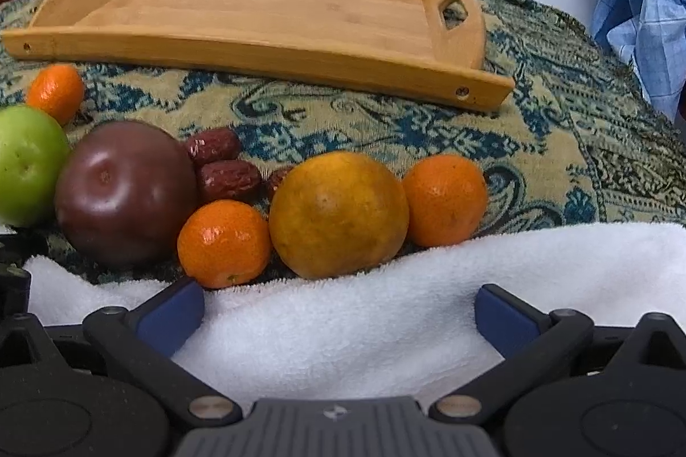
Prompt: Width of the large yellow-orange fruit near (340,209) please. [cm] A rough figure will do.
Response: About 5 cm, judging by the image.

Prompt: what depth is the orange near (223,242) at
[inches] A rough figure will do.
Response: Roughly 6 in from the viewpoint.

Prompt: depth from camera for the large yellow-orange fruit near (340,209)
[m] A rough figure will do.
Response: Estimated at 0.14 m.

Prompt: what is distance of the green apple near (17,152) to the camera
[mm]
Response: Roughly 147 mm.

